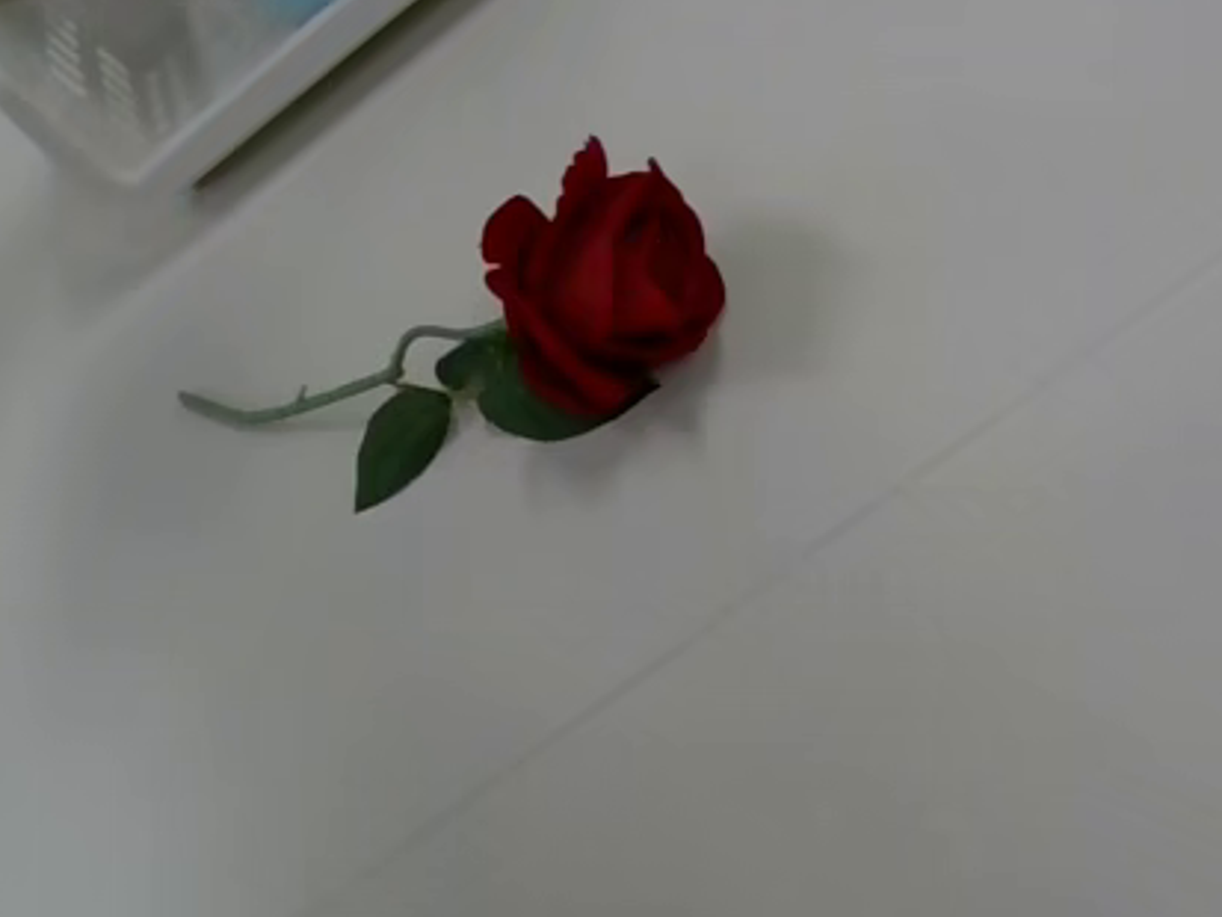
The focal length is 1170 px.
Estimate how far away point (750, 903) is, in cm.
31.2
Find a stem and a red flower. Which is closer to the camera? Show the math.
Stem: pixel (392, 374), depth ≈ 47.6 cm
Red flower: pixel (587, 309), depth ≈ 37.4 cm
Compare the depths: 37.4 < 47.6
Closer to the camera: red flower
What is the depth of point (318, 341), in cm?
54.2
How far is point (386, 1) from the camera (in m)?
0.62
